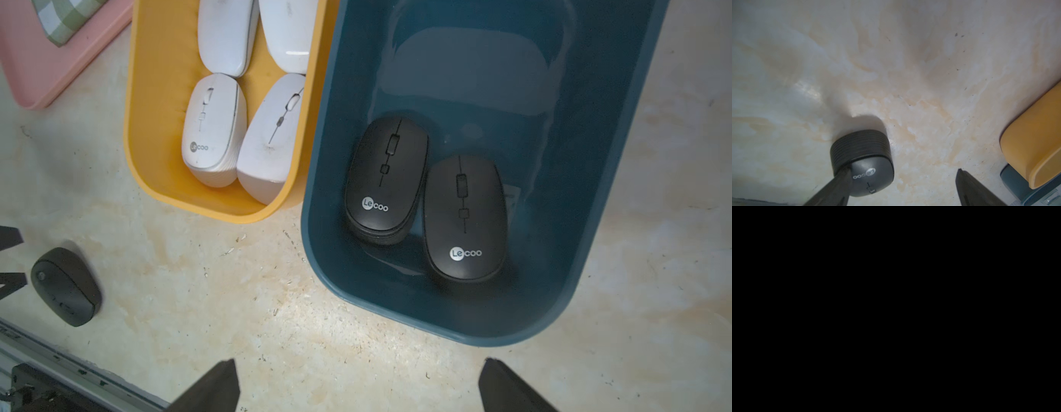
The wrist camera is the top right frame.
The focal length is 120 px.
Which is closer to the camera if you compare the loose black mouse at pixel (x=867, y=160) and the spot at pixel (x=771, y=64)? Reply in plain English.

Between the loose black mouse at pixel (x=867, y=160) and the spot at pixel (x=771, y=64), the one more in the foreground is the spot at pixel (x=771, y=64).

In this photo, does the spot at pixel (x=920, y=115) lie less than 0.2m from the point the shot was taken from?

Yes

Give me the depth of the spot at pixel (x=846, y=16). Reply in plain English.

The camera sees the spot at pixel (x=846, y=16) at a depth of 7.5cm.

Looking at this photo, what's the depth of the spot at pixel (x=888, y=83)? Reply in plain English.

The spot at pixel (x=888, y=83) has a depth from the camera of 10.5cm.

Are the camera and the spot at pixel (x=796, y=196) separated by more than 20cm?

No

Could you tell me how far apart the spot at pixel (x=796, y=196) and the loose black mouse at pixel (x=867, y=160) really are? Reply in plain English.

distance from the spot at pixel (x=796, y=196) to the loose black mouse at pixel (x=867, y=160) is roughly 10.3cm

